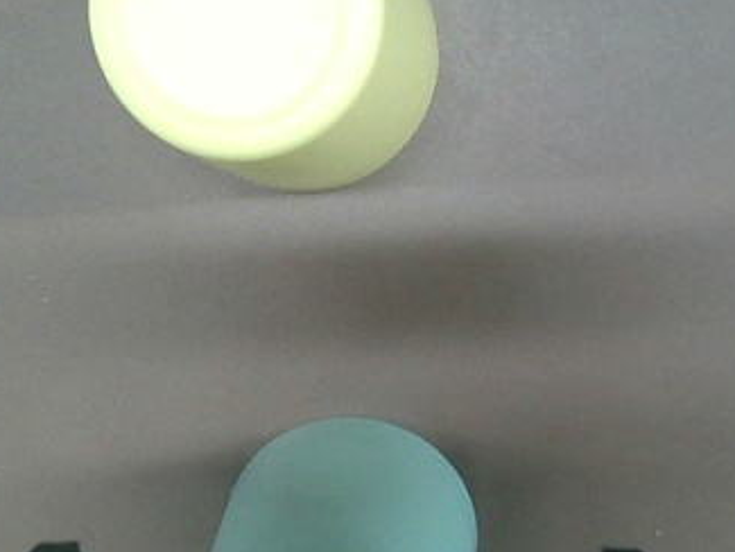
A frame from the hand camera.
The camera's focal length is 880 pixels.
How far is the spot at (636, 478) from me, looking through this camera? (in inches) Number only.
9.9
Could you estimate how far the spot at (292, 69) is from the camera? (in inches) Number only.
6.5
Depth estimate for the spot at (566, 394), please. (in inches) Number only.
9.9
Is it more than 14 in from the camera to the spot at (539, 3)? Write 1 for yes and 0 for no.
0
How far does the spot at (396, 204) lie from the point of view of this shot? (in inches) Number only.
9.7
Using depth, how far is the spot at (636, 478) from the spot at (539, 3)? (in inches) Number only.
5.4
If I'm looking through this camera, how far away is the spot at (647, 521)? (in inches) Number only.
10.0
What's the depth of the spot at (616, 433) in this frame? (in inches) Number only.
9.9
